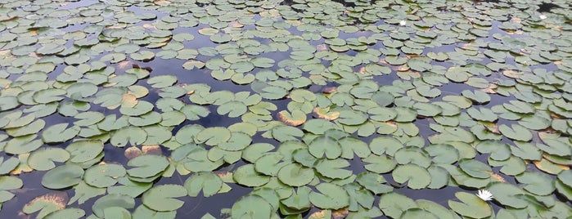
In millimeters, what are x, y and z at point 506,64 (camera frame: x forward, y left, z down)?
(3611, -2049, -415)

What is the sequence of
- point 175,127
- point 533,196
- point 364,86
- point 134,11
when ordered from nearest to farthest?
point 533,196
point 175,127
point 364,86
point 134,11

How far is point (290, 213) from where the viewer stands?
2.04 m

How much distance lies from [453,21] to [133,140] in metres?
3.85

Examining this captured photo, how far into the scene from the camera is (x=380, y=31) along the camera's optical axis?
427cm

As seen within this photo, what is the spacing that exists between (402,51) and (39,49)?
133 inches

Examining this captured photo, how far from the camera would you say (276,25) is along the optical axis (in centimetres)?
425

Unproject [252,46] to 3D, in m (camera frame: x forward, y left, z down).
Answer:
(3.76, 0.32, -0.61)

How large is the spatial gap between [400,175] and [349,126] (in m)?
0.53

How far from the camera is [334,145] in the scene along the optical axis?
96.9 inches

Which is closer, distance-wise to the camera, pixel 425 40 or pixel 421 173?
pixel 421 173

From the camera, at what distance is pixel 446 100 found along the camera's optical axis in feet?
9.87

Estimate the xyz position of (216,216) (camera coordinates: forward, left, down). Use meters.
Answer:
(2.03, 0.36, 0.56)

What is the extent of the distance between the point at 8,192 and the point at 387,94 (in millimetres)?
2538

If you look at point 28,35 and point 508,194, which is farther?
point 28,35

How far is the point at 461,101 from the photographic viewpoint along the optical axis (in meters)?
2.99

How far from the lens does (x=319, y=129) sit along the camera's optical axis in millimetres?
2623

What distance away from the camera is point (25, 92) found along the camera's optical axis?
2.85 meters

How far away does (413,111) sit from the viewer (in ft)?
9.30

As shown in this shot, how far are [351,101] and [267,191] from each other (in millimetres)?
1120

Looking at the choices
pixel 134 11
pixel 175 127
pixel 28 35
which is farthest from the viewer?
pixel 134 11

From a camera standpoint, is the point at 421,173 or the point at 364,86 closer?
the point at 421,173

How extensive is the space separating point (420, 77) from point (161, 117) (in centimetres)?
215
